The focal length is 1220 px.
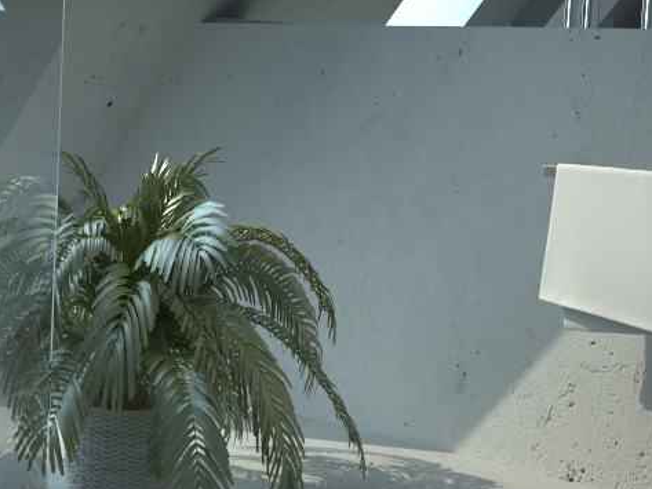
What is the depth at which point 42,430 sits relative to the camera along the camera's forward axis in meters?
1.61

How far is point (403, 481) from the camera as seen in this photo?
11.0 feet

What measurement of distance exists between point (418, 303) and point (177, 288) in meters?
0.93

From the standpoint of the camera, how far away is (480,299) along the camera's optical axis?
3.55m

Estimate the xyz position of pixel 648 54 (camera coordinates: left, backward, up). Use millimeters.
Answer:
(-829, -3238, 495)

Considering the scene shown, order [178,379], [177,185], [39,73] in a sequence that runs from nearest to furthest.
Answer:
[39,73] → [178,379] → [177,185]

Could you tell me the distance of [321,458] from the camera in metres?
3.50

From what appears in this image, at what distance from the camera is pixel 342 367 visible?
381 centimetres

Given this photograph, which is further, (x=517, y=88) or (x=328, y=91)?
(x=328, y=91)

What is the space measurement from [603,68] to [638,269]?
22.2 inches

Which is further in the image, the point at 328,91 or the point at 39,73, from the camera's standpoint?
the point at 328,91

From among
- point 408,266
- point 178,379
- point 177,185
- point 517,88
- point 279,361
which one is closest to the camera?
point 178,379

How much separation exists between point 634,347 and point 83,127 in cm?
183

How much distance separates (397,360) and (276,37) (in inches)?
41.9

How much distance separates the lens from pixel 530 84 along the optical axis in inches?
134

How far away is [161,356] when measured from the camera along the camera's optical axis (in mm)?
2595

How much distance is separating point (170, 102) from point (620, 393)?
1.71m

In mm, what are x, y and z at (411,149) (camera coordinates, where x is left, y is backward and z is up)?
(-248, -3620, 280)

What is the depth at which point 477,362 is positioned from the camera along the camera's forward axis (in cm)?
357

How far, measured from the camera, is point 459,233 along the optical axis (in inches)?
140

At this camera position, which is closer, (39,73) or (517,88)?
(39,73)

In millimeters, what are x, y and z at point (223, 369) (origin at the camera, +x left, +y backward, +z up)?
(215, -2580, -262)

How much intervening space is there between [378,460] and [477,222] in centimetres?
73
